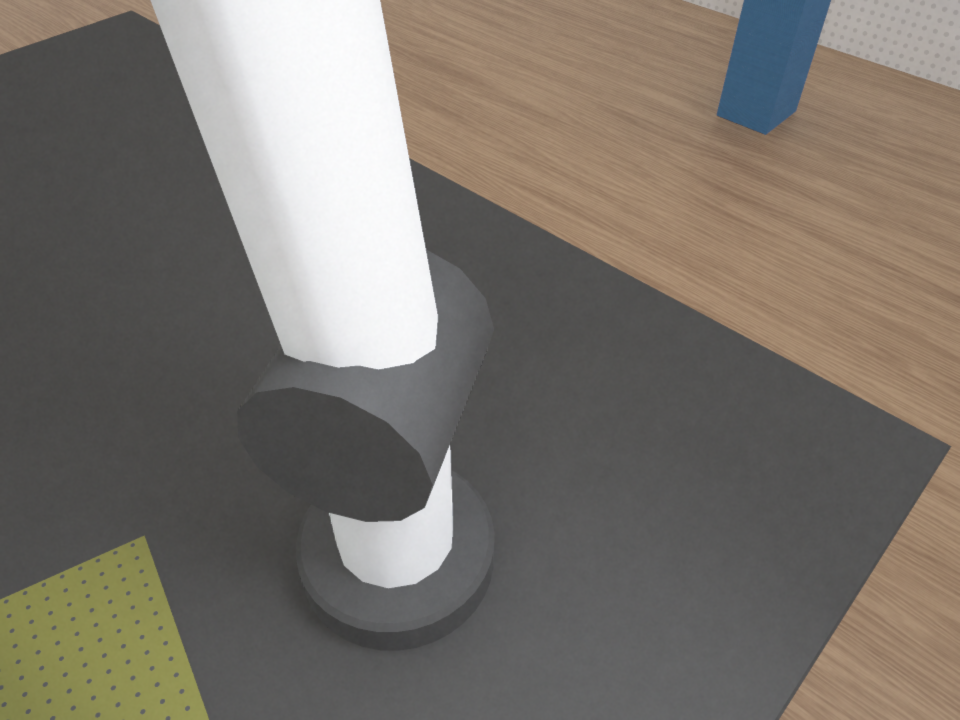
**Estimate the distance from the camera to the spot at pixel x=581, y=86. Answer in cm. Reply in plain English.**
277 cm from the camera.

**Please report the distance between the lens and the spot at pixel x=384, y=607. Answer in cm. Reply in plain English.**
Roughly 51 cm.

**what is distance of the spot at pixel x=455, y=135 to the camera
Answer in cm. Reply in plain English.**
About 254 cm.

**Tell me how far it is between the spot at pixel x=402, y=615 and the spot at pixel x=650, y=94. Answer in cm. Reply in plain English.**
roughly 255 cm

**depth of the spot at pixel x=581, y=126
Answer in cm. Reply in plain English.**
Depth: 258 cm.

**what's the real distance the spot at pixel x=581, y=86 to the spot at pixel x=384, y=607
Answer in cm. Reply in plain English.**
Roughly 255 cm in a straight line.

**Determine whether the spot at pixel x=650, y=94 is positioned farther from the camera than the spot at pixel x=364, y=618.**
yes

**What's the camera's distance to the spot at pixel x=402, y=615 in cm? Reply in plain English.**
About 50 cm from the camera.

